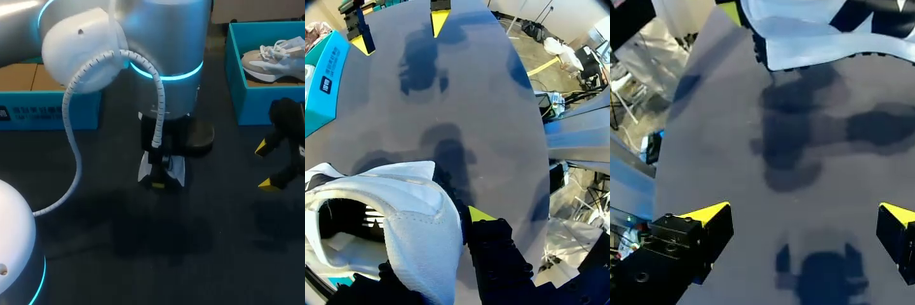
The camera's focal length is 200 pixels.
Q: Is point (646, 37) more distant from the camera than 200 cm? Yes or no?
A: no
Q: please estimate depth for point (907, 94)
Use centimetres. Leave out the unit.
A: 33.5
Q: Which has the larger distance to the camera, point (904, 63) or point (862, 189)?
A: point (904, 63)
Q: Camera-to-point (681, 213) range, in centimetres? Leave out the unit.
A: 36.5
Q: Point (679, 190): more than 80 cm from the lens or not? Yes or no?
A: no
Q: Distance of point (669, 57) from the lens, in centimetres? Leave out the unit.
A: 116.5
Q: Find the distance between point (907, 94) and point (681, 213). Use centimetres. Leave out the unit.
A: 52.1
